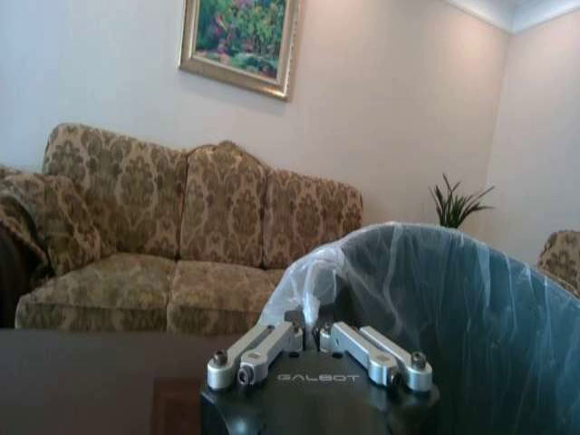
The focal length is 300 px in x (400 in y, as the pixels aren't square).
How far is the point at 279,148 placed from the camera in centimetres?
232.8

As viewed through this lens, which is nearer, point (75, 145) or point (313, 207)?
point (75, 145)

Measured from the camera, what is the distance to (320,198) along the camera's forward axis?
6.977ft

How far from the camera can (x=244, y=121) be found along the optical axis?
222.6 centimetres

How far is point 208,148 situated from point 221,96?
35.6 cm

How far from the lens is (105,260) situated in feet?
4.950

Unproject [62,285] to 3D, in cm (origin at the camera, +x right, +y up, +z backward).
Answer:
(-95.2, -20.3, -120.4)

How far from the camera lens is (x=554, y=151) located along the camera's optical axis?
8.340 feet

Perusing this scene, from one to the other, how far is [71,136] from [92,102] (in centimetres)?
33.9

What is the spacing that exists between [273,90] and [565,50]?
2.525 meters

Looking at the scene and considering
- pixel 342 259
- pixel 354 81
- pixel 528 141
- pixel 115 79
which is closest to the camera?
pixel 342 259

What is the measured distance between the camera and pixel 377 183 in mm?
2631

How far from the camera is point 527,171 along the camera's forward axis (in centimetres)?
272.1

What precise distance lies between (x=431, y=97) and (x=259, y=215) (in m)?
1.877

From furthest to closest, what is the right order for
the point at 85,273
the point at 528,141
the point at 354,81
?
the point at 528,141
the point at 354,81
the point at 85,273

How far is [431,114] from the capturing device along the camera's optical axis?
2.755 m

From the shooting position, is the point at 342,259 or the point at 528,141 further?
the point at 528,141

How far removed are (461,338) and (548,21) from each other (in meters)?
3.493

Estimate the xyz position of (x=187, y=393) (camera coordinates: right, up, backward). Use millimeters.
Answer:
(-261, -320, -718)

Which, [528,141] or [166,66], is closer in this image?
[166,66]

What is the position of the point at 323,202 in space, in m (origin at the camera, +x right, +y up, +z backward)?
(0.212, 0.091, -2.129)

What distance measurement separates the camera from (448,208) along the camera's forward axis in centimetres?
265.4

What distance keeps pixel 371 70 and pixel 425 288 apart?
2484mm
